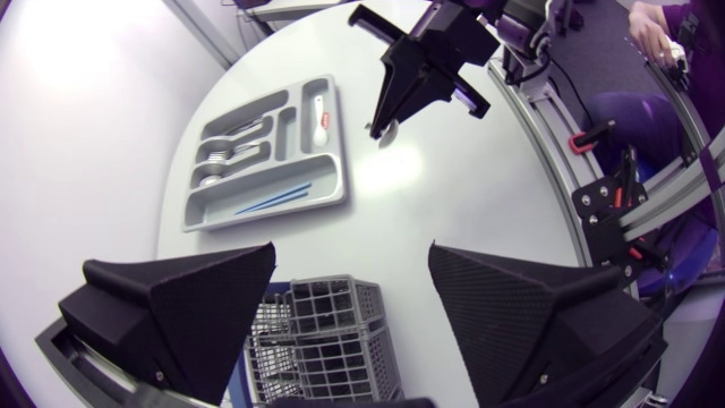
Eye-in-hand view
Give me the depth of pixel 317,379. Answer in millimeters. 204
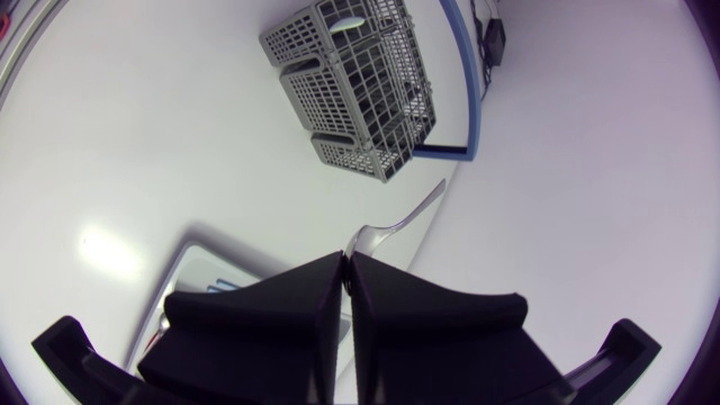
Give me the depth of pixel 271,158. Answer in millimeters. 321
